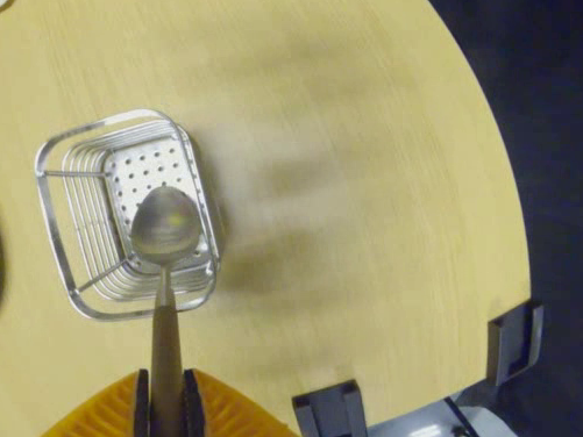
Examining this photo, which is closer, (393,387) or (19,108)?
(19,108)

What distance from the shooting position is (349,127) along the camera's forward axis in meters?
0.270

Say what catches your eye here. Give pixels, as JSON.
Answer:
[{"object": "wire cutlery holder", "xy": [128, 214]}, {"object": "spoon", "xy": [165, 253]}]

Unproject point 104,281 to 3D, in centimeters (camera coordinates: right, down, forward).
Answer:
(-13.4, 5.5, 24.5)

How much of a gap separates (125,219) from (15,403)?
24.8 centimetres

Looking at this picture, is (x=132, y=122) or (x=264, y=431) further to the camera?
(x=132, y=122)

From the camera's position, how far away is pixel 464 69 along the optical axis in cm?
28.5

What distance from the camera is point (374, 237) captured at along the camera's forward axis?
27.6cm

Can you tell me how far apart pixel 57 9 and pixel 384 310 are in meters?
0.395

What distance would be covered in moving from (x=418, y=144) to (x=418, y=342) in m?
0.178

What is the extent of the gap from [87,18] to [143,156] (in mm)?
153

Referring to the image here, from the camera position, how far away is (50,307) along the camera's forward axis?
0.245 m

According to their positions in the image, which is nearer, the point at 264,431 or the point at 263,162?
the point at 264,431

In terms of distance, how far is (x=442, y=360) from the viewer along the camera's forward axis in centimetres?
29.1

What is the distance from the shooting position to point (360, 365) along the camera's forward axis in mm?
280

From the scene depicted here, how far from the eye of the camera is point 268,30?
0.258 metres

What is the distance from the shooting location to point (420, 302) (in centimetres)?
28.4

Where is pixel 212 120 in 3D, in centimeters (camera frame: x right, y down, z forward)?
(-5.4, -8.1, 25.6)
